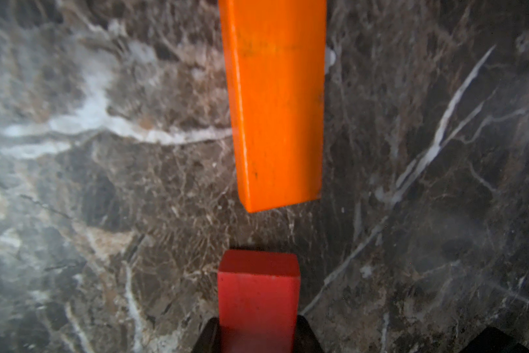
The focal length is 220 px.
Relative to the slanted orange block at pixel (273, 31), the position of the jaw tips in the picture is lower.
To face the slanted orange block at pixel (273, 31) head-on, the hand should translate 5 mm right and 100 mm up.
